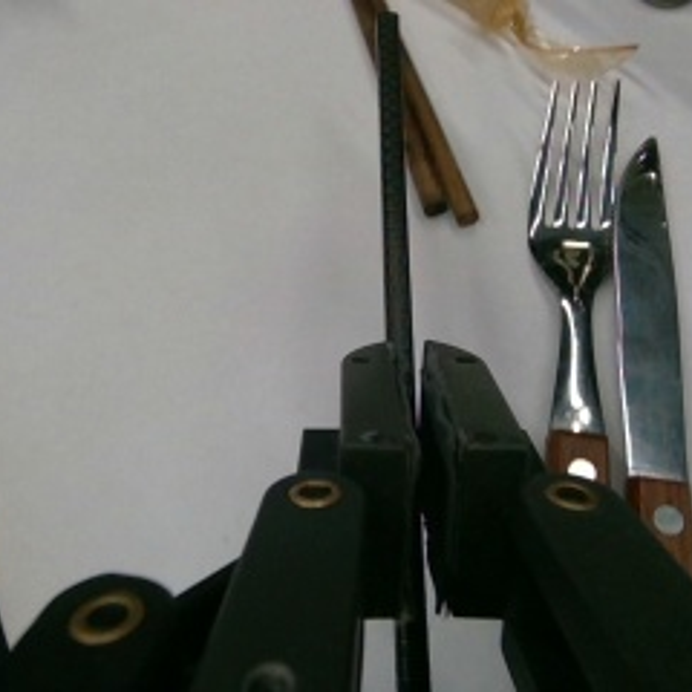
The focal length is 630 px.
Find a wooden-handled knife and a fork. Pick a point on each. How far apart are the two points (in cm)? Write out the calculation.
Wooden-handled knife: pixel (647, 307), depth ≈ 15.7 cm
Fork: pixel (569, 234), depth ≈ 17.3 cm
Gap across the image ≈ 2.5 cm
Depth gap = 17.3 − 15.7 = 1.6 cm
Total distance = √(gap across the image² + depth gap²) = √(2.5² + 1.6²) = 3.0 cm
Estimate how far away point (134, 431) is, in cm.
16.1
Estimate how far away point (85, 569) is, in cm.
14.5
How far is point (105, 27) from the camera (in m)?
0.247
